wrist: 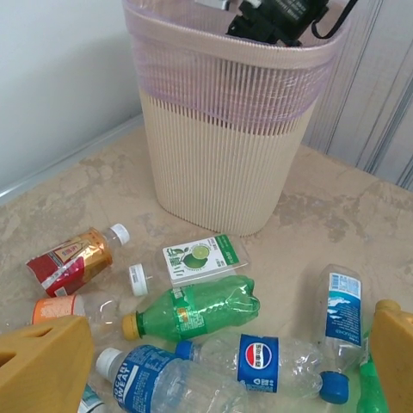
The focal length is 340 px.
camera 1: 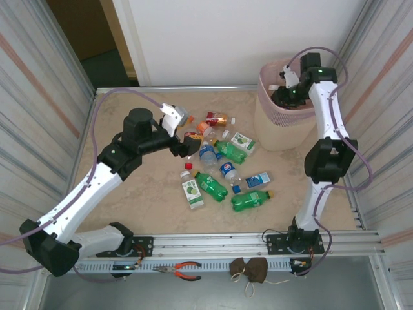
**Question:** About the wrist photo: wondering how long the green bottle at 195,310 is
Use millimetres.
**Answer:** Approximately 157 millimetres

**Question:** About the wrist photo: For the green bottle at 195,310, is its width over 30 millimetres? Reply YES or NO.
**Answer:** YES

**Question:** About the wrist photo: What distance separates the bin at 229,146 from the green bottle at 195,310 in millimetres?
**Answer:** Approximately 195 millimetres

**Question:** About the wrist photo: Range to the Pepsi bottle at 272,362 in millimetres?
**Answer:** Approximately 341 millimetres

